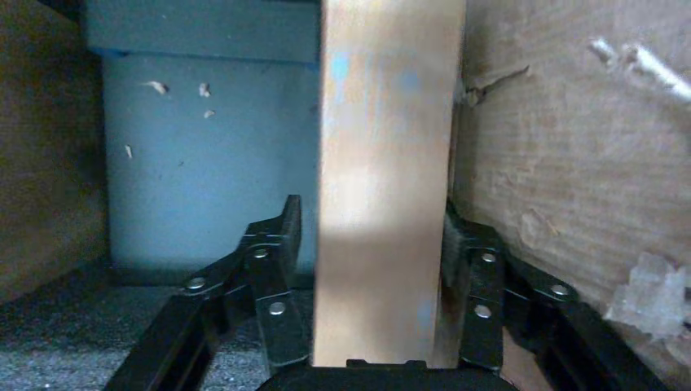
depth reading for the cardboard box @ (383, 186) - 0.124 metres
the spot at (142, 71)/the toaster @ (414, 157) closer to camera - not in the image
